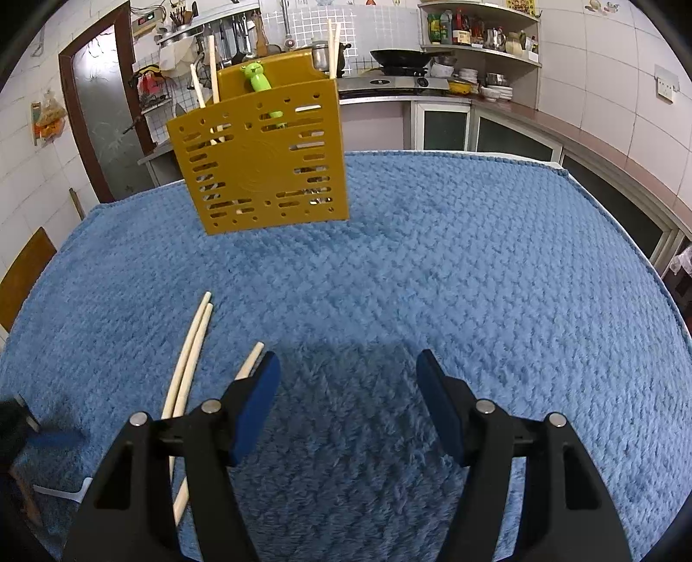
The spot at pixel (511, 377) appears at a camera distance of 12.5 cm.
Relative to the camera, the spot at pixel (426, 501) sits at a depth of 8.8 cm.
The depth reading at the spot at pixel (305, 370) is 14.4 cm.
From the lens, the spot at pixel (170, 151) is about 88.0 cm away.
